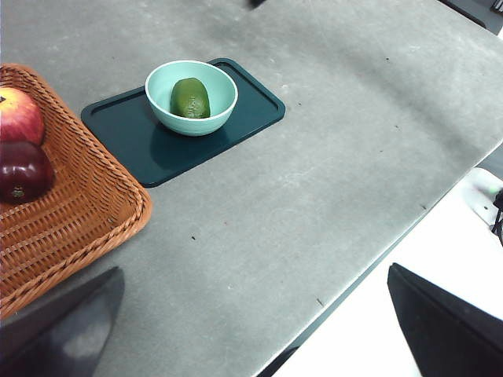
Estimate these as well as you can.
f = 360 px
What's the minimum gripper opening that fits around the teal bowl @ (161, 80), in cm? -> It's about 11.9 cm across.
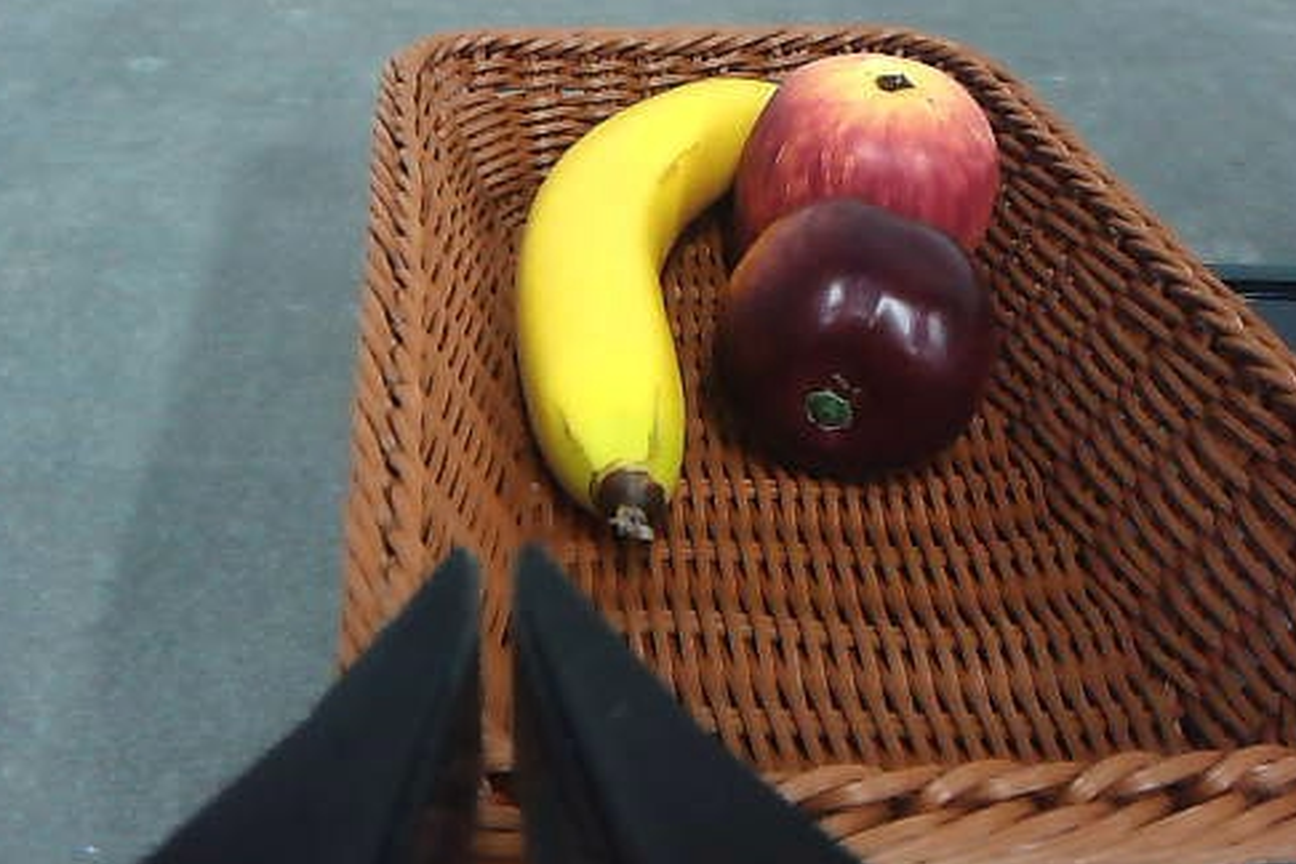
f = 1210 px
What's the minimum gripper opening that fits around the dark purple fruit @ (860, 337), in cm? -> It's about 6.1 cm across.
